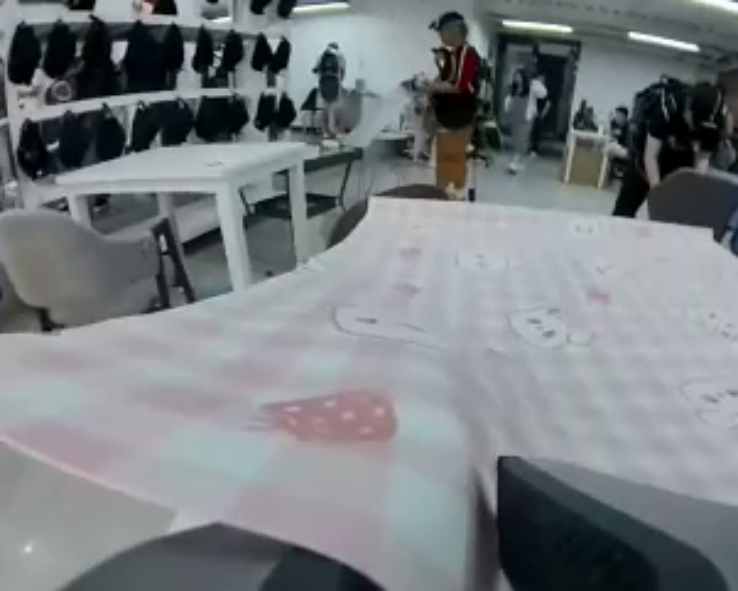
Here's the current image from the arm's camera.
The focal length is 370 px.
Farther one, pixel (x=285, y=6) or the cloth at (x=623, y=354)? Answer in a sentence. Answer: It would be pixel (x=285, y=6).
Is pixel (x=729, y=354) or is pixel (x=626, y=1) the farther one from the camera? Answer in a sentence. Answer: It would be pixel (x=626, y=1).
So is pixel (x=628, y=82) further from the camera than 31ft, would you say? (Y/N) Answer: N
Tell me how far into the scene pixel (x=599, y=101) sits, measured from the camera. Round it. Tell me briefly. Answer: Somewhere near 15ft.
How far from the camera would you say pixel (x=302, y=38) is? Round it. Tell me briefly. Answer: Looks like 18ft.
